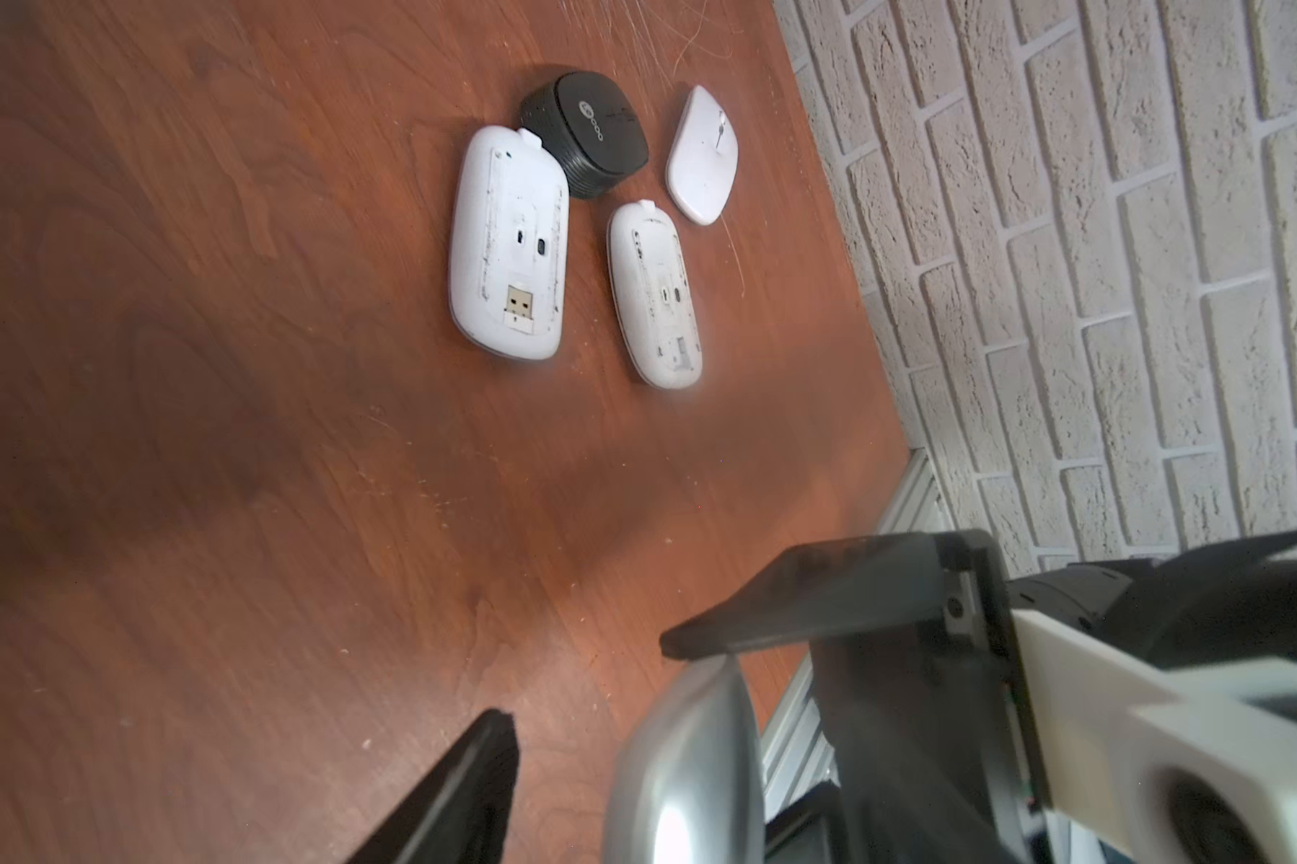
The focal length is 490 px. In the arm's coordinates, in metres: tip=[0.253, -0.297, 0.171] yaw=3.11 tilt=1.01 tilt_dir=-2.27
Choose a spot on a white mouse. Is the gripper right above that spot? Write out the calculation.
White mouse: pixel (651, 293)
Where the gripper would land: (417, 645)
Error right in the picture ≈ 0.102 m
Error up in the picture ≈ 0.187 m
Picture right, in the arm's axes = (cos(yaw), sin(yaw)) = (cos(3.11), sin(3.11)) = (-1.000, 0.032)
Picture up, in the arm's axes = (-sin(yaw), cos(yaw)) = (-0.032, -1.000)
Move = error right × picture right + error up × picture up = 0.102 × (-1.000, 0.032) + 0.187 × (-0.032, -1.000) = (-0.108, -0.184) m
Target = tip + move = (0.253, -0.297) + (-0.108, -0.184) = (0.145, -0.481) m
Distance to move = √((-0.108)² + (-0.184)²) = 0.213 m
Lined up (within 0.02 m)? 0.213 ≥ 0.02, so no
